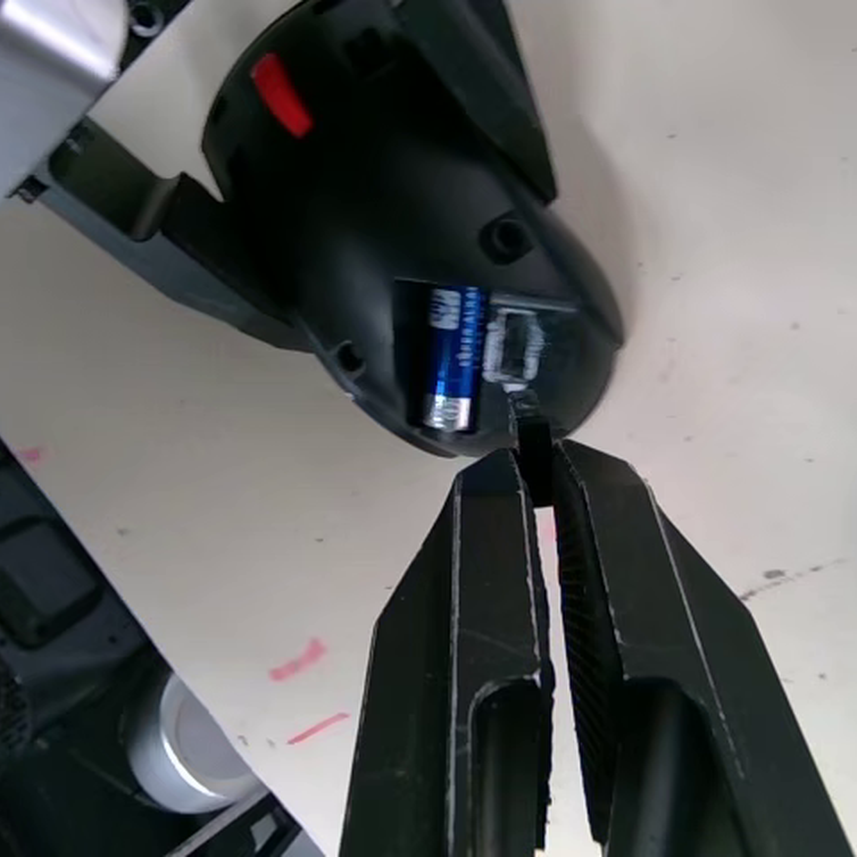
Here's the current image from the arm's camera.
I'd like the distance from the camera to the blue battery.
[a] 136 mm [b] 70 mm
[a]
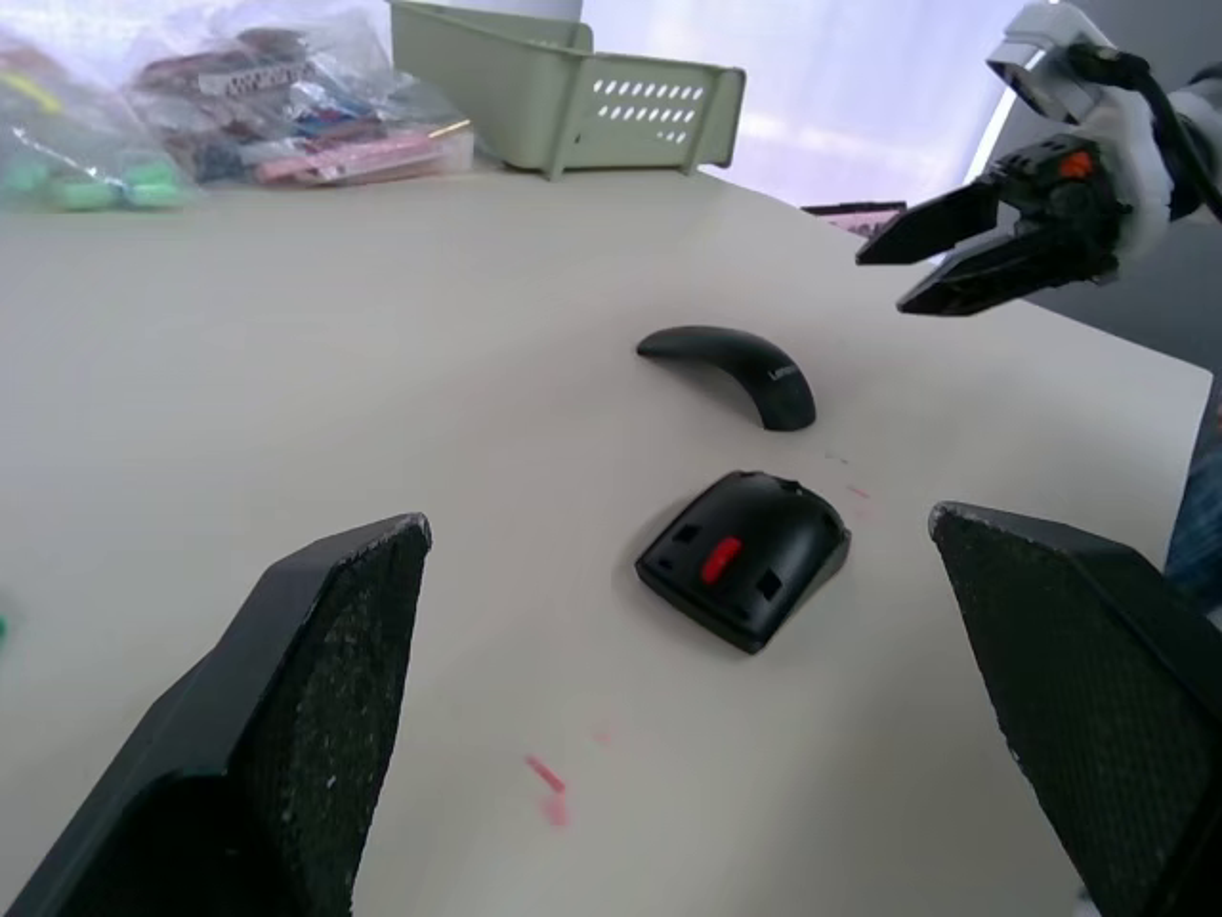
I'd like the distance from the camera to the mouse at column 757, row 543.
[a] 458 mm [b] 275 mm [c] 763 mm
[b]
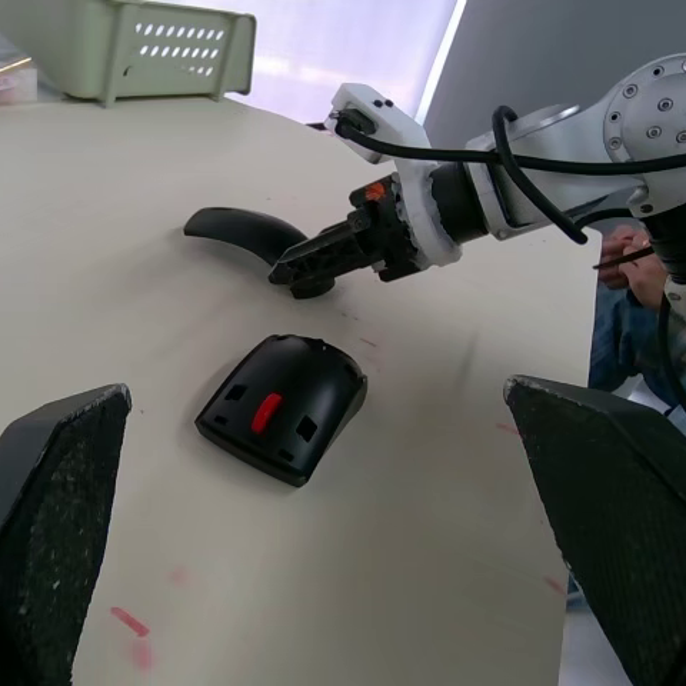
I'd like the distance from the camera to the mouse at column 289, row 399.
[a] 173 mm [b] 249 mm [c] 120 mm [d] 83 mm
[b]
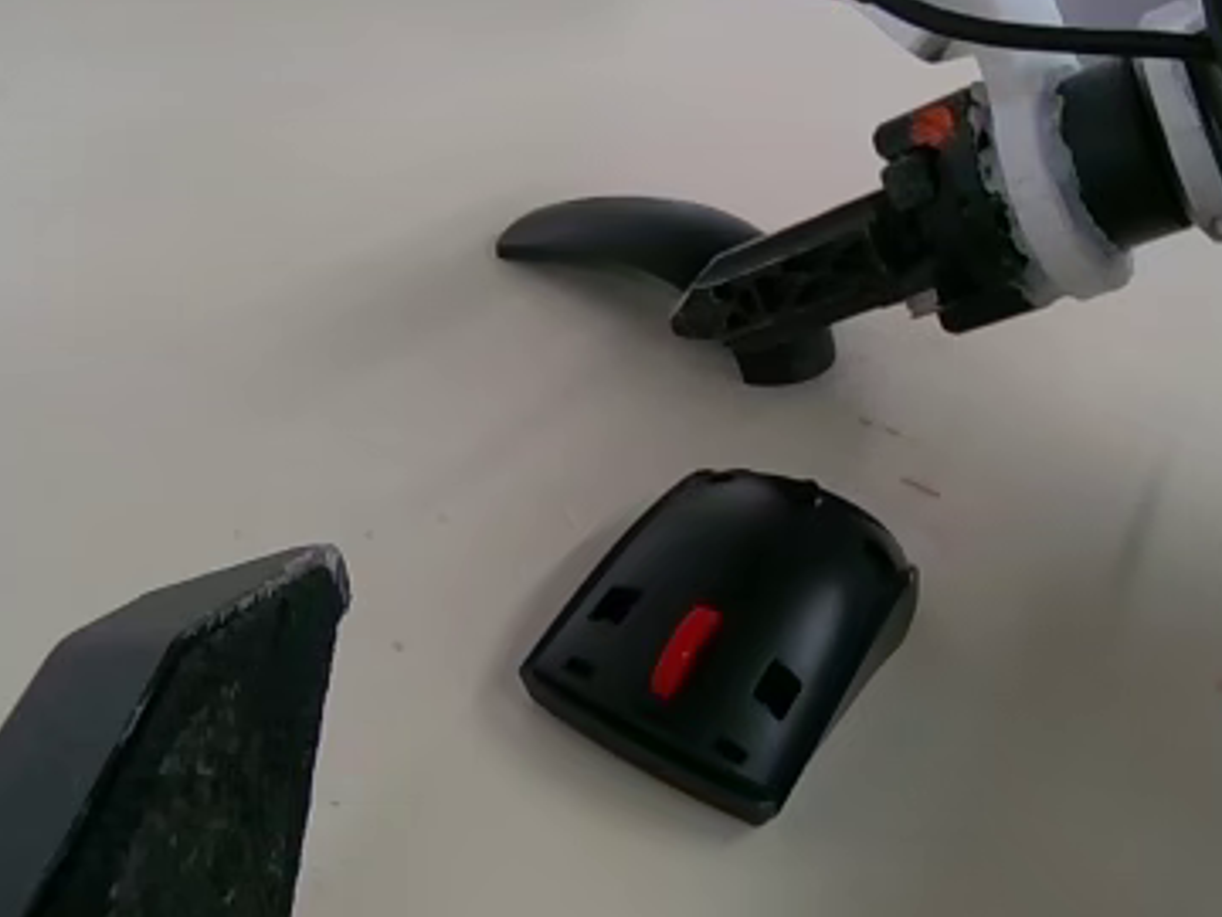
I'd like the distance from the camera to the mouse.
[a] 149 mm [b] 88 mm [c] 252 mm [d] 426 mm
[c]
